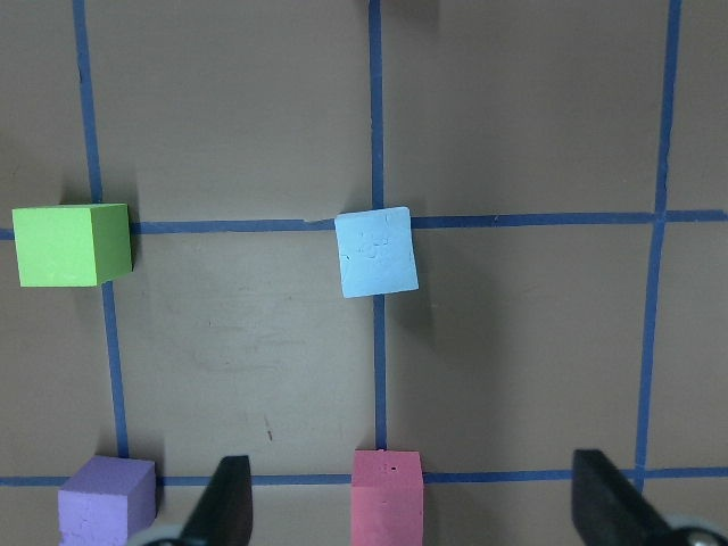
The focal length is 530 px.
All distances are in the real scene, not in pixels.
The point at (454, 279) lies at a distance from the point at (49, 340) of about 36.2 cm.
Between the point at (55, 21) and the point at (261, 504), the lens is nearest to the point at (55, 21).
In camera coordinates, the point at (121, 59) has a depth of 42.8 cm.
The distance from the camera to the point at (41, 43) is 42.6 cm.
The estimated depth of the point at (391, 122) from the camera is 43.5 cm.
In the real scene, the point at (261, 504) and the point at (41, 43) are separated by 44.0 cm, point to point.
